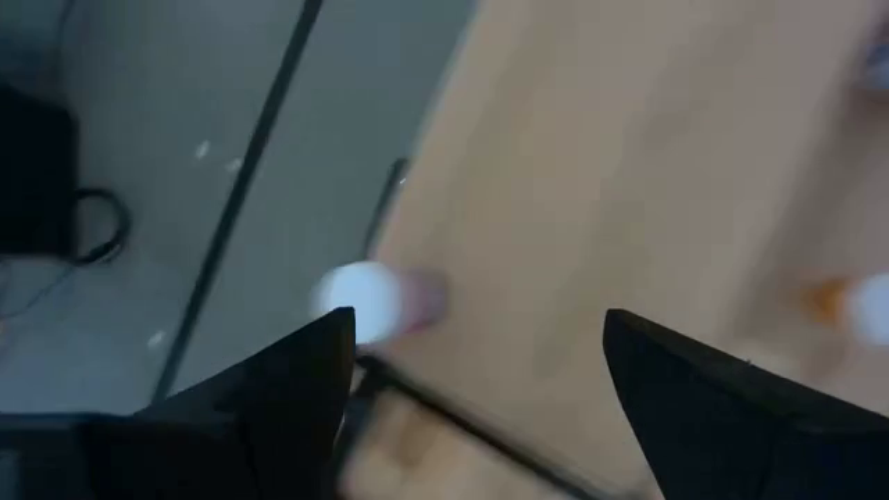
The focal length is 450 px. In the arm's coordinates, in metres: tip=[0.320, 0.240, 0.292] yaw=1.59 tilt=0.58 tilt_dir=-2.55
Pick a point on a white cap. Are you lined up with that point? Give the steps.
White cap: pixel (359, 285)
Going straight down, the gripper lands at: (557, 321)
Error right in the image ≈ -0.078 m
Error up in the image ≈ 0.017 m
Image right, in the arm's axes = (cos(yaw), sin(yaw)) = (cos(1.59), sin(1.59)) = (-0.019, 1.000)
Image up, in the arm's axes = (-sin(yaw), cos(yaw)) = (-1.000, -0.019)
Move = error right × image right + error up × image up = -0.078 × (-0.019, 1.000) + 0.017 × (-1.000, -0.019) = (-0.016, -0.078) m
New position = tip + move = (0.320, 0.240) + (-0.016, -0.078) = (0.304, 0.162) m
Length of the move = √((-0.016)² + (-0.078)²) = 0.080 m
Lined up (within 0.02 m)? 0.080 ≥ 0.02, so no
